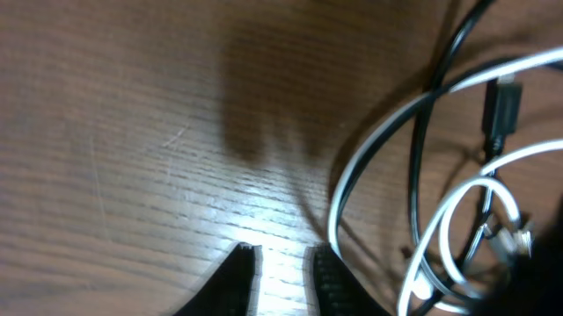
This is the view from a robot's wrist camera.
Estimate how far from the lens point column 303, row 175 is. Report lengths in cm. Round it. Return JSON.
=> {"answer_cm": 12}
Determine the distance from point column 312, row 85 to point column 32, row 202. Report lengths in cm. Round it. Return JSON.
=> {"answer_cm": 13}
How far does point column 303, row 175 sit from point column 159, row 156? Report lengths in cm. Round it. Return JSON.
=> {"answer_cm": 6}
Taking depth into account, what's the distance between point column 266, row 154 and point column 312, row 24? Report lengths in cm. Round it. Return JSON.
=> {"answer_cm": 5}
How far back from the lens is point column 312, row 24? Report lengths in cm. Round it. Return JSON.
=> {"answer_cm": 11}
